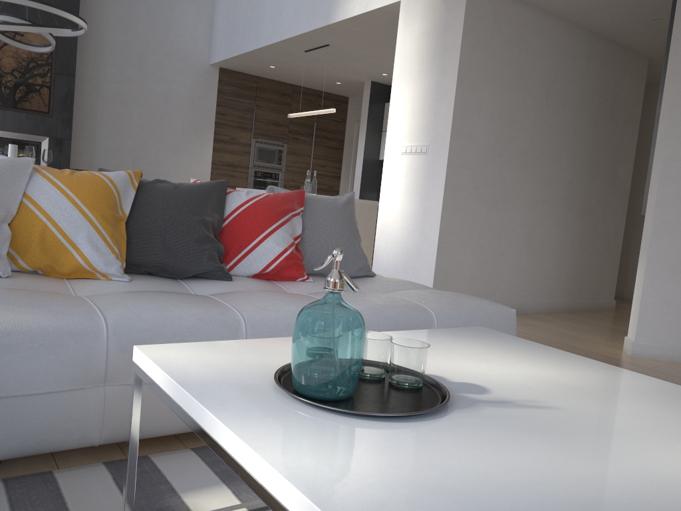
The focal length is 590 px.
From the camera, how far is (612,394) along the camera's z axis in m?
1.25

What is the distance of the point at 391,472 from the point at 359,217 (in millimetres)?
5449

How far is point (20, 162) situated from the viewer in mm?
2114

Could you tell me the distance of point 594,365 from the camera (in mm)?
1498

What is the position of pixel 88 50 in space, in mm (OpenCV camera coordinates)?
(-3099, -2526, 7261)

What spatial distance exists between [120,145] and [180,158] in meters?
0.81

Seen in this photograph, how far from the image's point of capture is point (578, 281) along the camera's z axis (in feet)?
18.2

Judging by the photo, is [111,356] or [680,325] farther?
[680,325]

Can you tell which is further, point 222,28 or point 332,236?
point 222,28

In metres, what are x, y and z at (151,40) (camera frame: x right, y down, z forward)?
(-2.45, -2.79, 7.68)

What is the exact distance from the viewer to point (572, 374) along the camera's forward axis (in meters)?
1.39

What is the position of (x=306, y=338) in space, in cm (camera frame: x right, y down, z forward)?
(-6, 14, 100)

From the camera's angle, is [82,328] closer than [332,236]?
Yes

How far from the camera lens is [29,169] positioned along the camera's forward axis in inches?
84.0

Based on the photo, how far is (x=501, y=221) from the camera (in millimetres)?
4816

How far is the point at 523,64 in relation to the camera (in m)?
4.72

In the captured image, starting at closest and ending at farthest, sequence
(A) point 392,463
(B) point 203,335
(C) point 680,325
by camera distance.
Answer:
(A) point 392,463 → (B) point 203,335 → (C) point 680,325

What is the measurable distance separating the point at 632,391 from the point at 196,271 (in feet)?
5.18

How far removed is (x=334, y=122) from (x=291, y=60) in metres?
2.15

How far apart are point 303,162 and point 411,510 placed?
8.73m

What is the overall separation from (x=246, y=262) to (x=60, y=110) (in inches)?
218

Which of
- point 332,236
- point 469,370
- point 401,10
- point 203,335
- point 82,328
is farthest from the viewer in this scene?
point 401,10

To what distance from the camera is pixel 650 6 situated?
445cm
